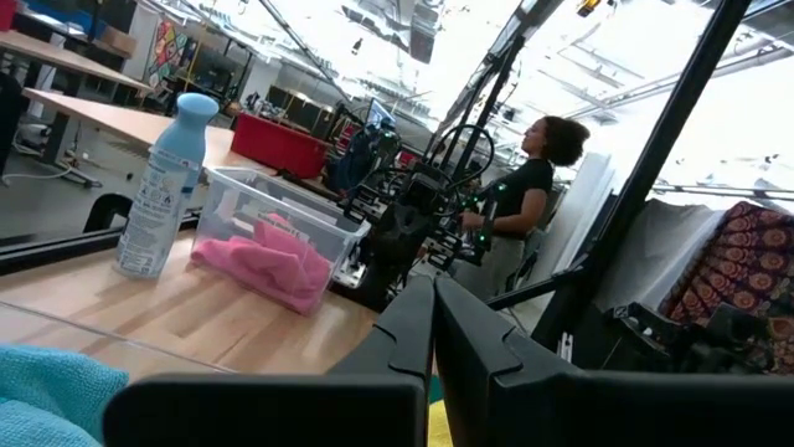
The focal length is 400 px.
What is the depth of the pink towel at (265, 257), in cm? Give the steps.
True span ≈ 10.5 cm
Endpoints: (251, 286), (280, 228)
Span in the image = sqrt((280 - 251)^2 + (286 - 228)^2) = 65 px
Distance from the camera = focal length * true span / span in the image = 400 * 10.5 / 65 = 64.6 cm
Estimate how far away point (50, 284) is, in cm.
43.0
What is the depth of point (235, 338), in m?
0.488
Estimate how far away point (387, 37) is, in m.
5.277
